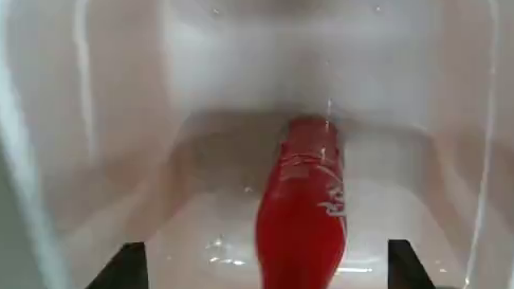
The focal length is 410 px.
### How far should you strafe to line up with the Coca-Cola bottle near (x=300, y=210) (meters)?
right: 0.012 meters

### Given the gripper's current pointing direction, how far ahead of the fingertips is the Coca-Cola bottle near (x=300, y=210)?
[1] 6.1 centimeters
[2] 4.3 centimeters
1

